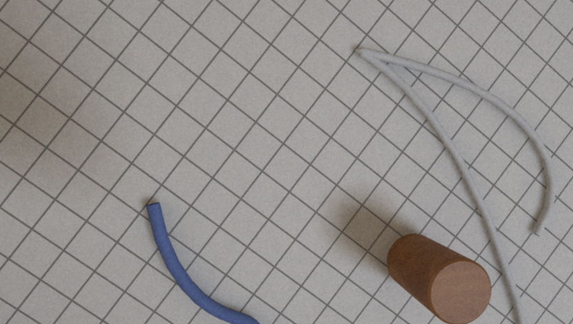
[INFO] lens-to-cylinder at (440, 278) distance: 0.202 meters
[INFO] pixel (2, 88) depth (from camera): 0.223 meters
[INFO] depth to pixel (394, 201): 0.254 meters
